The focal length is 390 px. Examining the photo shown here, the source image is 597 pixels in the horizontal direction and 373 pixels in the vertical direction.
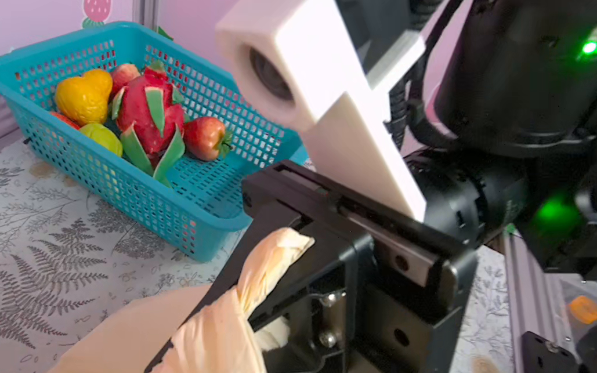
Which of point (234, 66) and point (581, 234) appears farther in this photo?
point (581, 234)

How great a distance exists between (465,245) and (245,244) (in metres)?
0.077

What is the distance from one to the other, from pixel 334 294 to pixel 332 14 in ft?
0.274

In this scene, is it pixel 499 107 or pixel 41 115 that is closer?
pixel 499 107

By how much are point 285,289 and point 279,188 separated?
0.164 ft

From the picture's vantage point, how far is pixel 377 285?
14.5 centimetres

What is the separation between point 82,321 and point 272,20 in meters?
0.367

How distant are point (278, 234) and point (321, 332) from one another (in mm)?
45

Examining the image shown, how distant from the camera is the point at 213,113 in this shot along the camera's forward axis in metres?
0.602

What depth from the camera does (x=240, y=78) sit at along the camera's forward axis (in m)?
0.120

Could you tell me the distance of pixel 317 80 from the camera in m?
0.106

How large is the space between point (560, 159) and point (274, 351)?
0.501 ft

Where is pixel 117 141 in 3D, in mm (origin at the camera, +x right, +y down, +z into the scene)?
(-231, -52, 477)

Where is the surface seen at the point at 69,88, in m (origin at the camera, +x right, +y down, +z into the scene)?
(-0.296, -0.116, 0.483)

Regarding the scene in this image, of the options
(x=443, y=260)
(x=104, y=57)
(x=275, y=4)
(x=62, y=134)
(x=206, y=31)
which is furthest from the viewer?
(x=206, y=31)

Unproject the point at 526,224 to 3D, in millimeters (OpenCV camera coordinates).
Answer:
(118, 21, 219)

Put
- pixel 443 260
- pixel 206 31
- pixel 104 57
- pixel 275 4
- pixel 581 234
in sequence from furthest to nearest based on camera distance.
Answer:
1. pixel 206 31
2. pixel 104 57
3. pixel 581 234
4. pixel 443 260
5. pixel 275 4

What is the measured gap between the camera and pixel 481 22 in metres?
0.169

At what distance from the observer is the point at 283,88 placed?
11.7 cm

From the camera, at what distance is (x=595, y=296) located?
662mm

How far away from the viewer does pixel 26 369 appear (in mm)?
307

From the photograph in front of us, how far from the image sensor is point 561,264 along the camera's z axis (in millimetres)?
210

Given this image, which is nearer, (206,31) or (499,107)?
(499,107)
